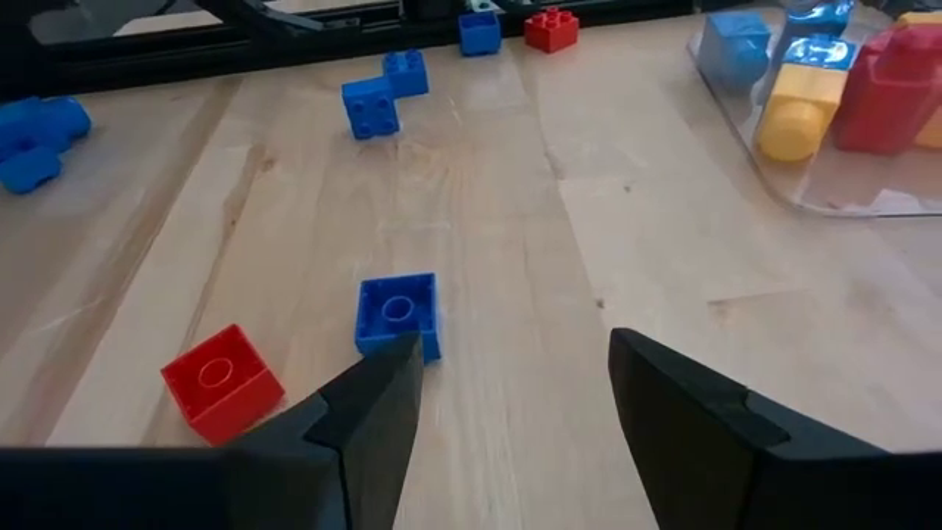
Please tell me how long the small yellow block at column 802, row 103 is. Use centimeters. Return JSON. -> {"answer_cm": 5.4}
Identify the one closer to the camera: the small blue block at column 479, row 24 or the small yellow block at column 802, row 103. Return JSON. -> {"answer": "small yellow block"}
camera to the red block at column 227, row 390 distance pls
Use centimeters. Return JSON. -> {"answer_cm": 18.1}
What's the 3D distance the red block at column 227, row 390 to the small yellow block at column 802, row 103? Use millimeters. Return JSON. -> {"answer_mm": 310}
